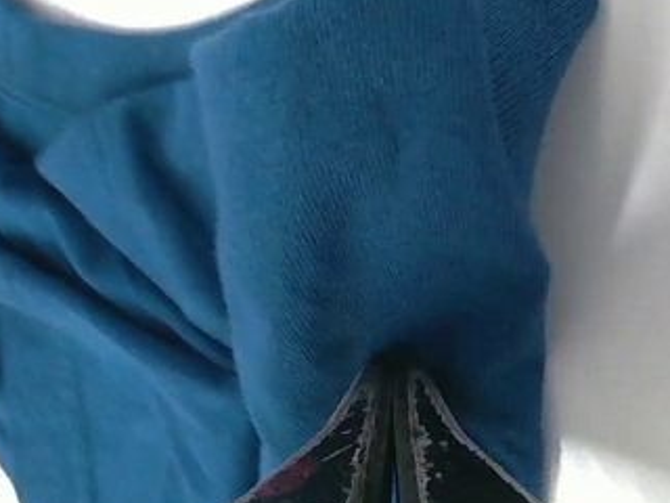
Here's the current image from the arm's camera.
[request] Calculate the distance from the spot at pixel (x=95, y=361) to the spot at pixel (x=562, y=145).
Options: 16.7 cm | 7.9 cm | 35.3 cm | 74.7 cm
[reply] 16.7 cm
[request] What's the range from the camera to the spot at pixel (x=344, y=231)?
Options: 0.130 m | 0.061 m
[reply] 0.130 m
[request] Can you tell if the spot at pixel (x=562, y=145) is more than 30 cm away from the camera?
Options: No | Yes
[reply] No
